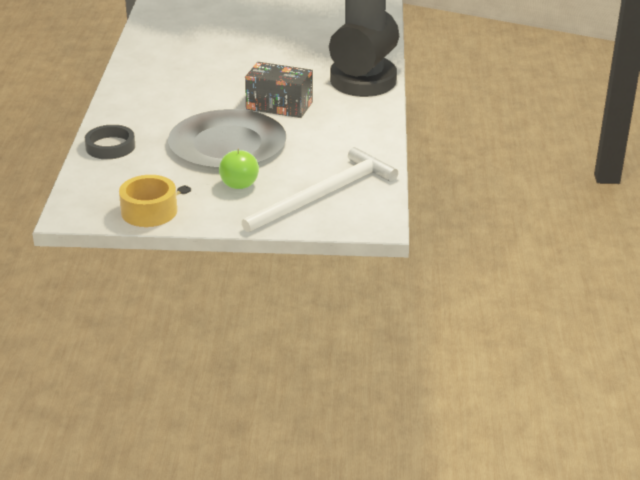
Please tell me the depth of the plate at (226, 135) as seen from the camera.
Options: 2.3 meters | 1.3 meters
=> 2.3 meters
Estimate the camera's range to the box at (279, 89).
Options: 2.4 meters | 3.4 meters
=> 2.4 meters
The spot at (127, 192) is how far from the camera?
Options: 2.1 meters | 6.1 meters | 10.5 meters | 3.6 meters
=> 2.1 meters
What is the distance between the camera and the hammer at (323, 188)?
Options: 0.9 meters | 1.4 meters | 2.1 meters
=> 2.1 meters
